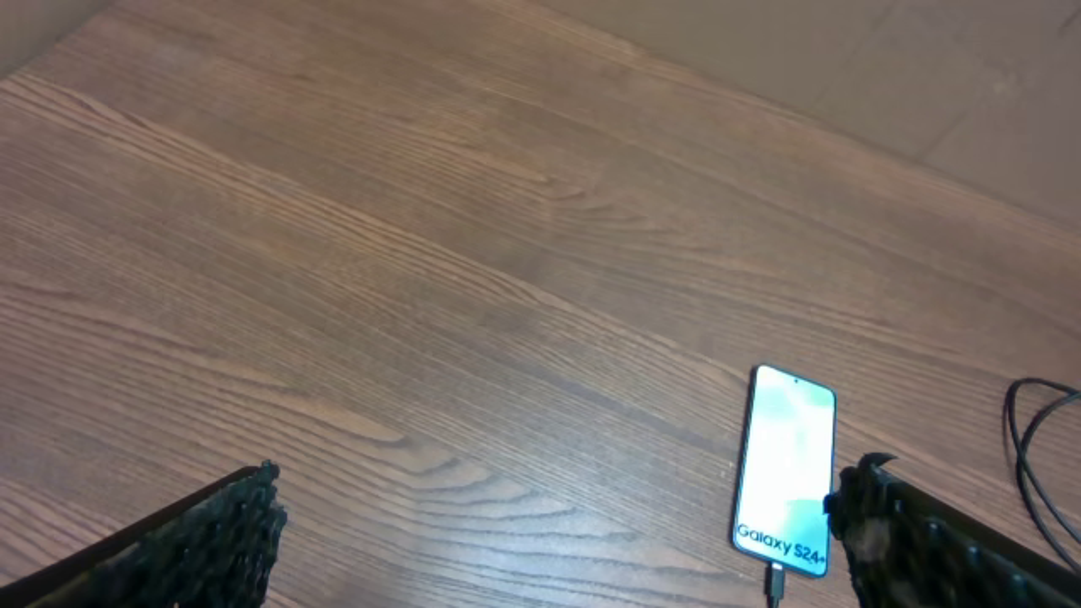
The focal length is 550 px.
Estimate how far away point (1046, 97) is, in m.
0.565
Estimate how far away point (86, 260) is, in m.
0.417
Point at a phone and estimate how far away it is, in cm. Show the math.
Location: (786, 472)
Endpoints: (780, 563), (789, 374)
Apparent size = √((789 − 780)² + (563 − 374)²) = 189 px
Actual size ≈ 15.4 cm
Distance = focal length × actual size ÷ apparent size = 550 × 15.4 ÷ 189 = 44.8 cm
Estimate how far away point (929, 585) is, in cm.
7.2
